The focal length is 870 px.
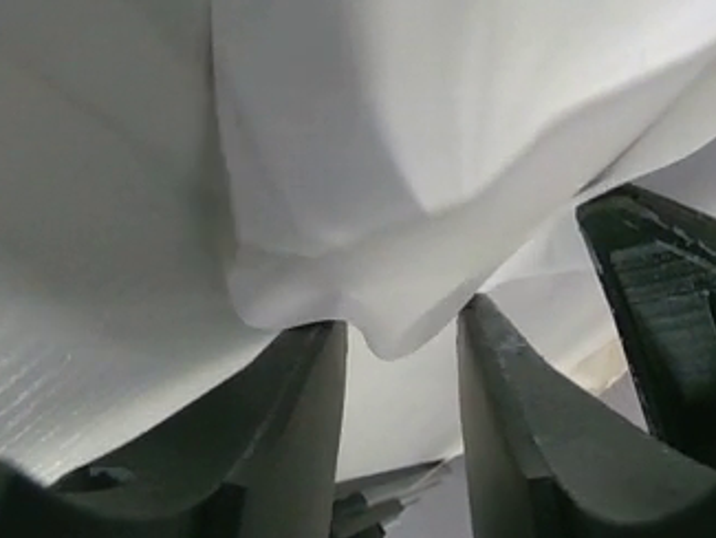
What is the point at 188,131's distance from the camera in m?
0.111

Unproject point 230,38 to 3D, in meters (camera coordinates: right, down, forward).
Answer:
(-0.016, -0.028, 0.105)

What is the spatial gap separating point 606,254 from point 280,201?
0.103 m

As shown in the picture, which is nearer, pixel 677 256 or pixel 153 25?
pixel 153 25

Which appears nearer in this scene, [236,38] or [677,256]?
[236,38]

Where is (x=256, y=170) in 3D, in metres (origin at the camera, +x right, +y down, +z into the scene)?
(-0.015, -0.014, 0.126)

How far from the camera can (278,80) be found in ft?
0.374

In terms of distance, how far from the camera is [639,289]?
0.677ft

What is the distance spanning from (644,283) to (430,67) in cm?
10.0

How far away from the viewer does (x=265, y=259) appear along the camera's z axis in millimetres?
141

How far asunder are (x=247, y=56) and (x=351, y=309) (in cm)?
6.4

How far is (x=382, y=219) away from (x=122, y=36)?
0.071 meters

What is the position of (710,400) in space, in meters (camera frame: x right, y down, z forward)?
(0.086, 0.032, 0.211)

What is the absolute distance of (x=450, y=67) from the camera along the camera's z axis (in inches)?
5.27

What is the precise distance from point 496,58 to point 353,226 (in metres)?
0.038

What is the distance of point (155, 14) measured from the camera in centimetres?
9.2

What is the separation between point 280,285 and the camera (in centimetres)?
13.7

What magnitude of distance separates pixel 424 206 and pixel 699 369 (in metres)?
0.094

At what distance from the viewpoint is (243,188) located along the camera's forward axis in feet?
0.420

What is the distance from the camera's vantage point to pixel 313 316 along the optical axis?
0.481ft
